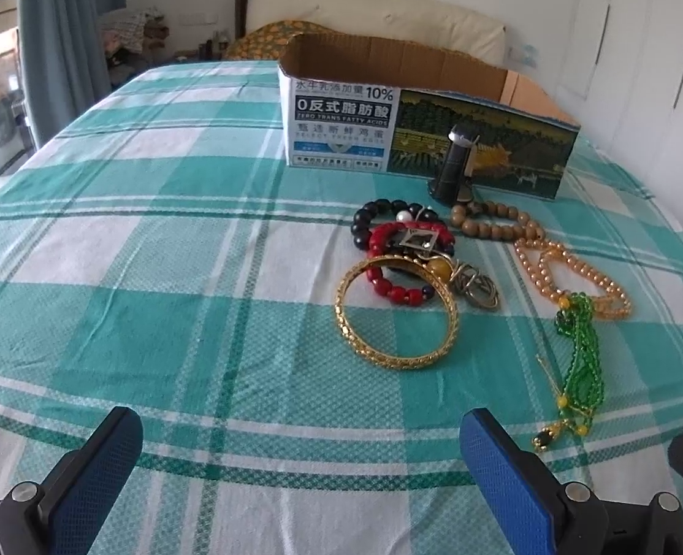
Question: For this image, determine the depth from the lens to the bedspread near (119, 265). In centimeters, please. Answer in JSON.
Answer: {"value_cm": 20.7}

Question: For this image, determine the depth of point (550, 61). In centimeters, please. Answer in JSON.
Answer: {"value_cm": 225.8}

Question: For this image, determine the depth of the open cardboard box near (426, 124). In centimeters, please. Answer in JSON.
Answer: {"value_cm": 29.5}

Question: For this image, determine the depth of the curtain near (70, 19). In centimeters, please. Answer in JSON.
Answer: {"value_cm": 108.8}

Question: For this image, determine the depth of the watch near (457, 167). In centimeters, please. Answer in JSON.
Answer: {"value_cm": 26.8}

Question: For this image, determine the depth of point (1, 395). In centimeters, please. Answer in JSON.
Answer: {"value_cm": 12.7}

